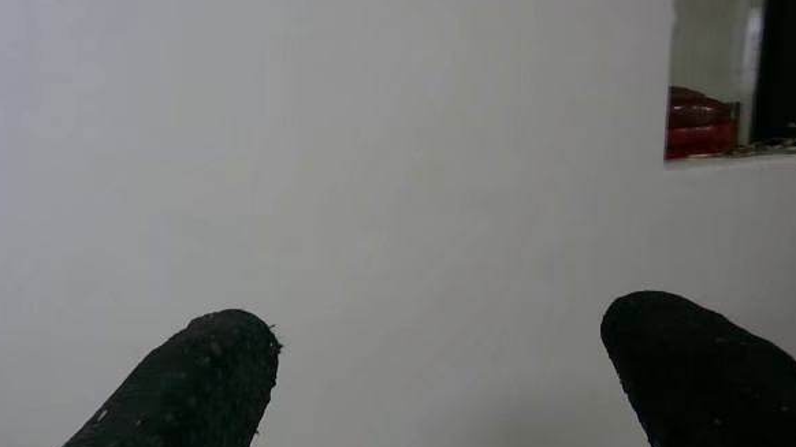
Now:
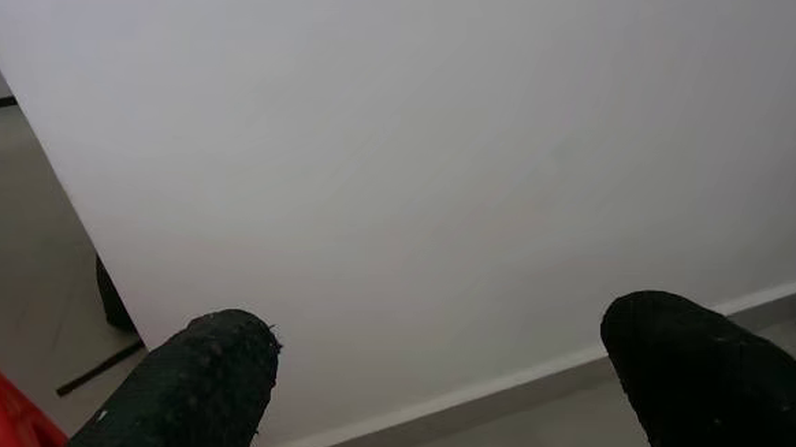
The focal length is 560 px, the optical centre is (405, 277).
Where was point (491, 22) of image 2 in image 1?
[390, 381]
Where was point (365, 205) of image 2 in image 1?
out of view
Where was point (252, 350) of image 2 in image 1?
on the gripper
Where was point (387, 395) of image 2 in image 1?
out of view
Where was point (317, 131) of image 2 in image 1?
out of view
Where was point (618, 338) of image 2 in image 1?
on the gripper
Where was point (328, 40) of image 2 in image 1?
hidden
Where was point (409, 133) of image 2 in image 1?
out of view
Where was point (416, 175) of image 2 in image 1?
out of view
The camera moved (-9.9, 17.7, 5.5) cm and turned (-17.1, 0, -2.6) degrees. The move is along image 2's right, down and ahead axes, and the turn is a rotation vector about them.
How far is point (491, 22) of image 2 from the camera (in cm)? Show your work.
In image 1: (390, 381)
Lens distortion: small
Corrected for the turn = (390, 381) rotated by (17.1, 0, 2.6) degrees = (389, 212)
Disparity in y = 212 - 22 = 190 px
Pixels from centre = 212 - 277 = -65 px
Depth = (focal length * move down - pixels from centre * move ahead) / disparity = (560 * 17.7 - (-65) * 5.5) / 190 = (9912 - (-357.5)) / 190 = 10269.5 / 190 = 54.0 cm
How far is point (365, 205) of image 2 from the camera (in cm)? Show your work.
In image 1: out of view, so can't triangulate
Depth by eye ≈ 60.5 cm
